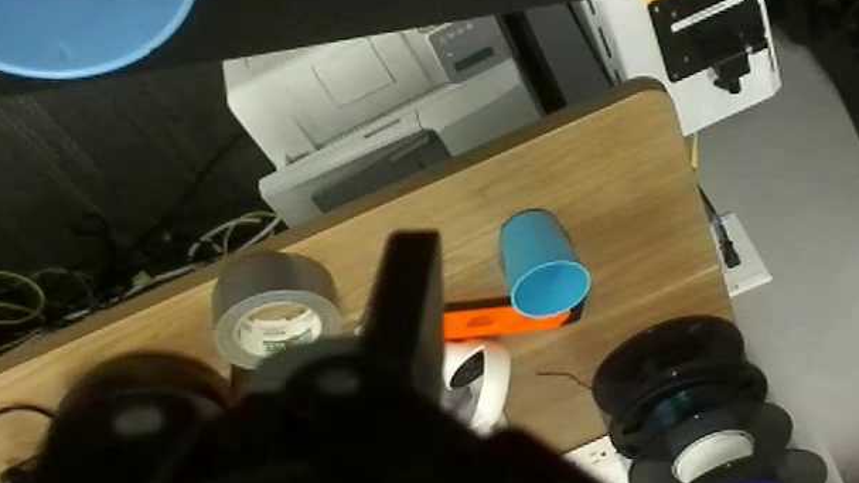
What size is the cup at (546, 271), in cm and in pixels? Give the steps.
True span ≈ 10.8 cm
Endpoints: (535, 210), (555, 315)
Apparent span = √((555 - 535)² + (315 - 210)²) = 107 px
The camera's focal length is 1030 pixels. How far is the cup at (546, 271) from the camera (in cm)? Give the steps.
Distance = focal length × true span / apparent span = 1030 × 10.8 / 107 = 104.0 cm
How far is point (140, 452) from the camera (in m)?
0.10
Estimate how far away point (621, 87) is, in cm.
101.2
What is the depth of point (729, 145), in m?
1.91
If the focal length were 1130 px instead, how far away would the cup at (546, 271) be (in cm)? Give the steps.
Distance = focal length × true span / apparent span = 1130 × 10.8 / 107 = 114.1 cm
